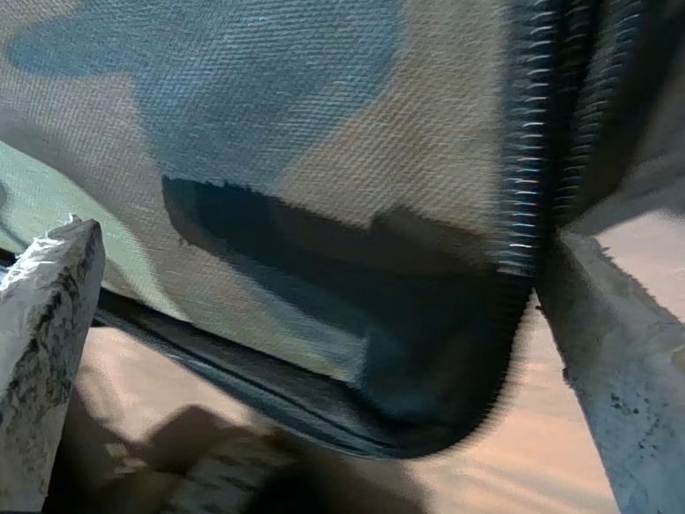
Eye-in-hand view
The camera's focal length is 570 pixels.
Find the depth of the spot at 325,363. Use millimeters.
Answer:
about 146 mm
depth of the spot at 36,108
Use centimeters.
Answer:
about 14.3 cm
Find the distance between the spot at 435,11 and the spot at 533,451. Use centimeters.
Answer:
about 31.1 cm
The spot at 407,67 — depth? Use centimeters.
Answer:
about 10.1 cm
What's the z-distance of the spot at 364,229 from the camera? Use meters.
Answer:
about 0.120 m
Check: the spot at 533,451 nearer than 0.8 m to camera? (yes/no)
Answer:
yes
